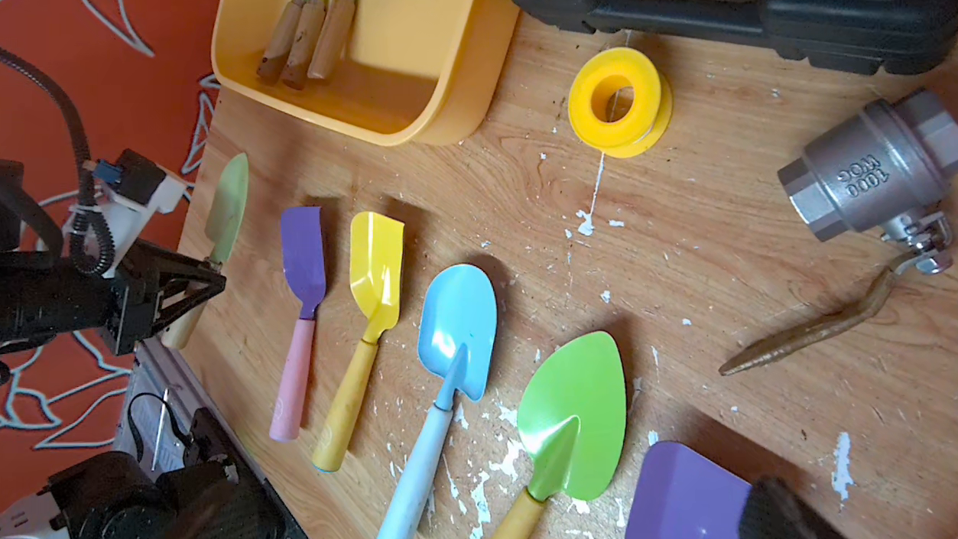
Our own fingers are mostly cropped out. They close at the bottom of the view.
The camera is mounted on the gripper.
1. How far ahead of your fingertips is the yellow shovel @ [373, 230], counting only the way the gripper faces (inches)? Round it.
12 inches
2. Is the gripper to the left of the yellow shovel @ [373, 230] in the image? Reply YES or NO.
NO
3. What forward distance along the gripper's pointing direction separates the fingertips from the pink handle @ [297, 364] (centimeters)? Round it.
31 centimeters
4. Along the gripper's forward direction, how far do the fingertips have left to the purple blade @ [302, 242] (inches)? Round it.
15 inches
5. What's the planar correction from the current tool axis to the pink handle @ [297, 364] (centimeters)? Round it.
left by 19 centimeters; down by 24 centimeters
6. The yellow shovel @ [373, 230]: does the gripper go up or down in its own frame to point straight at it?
down
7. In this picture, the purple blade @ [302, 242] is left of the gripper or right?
left
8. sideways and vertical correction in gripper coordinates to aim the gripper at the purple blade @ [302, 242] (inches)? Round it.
left by 8 inches; down by 6 inches
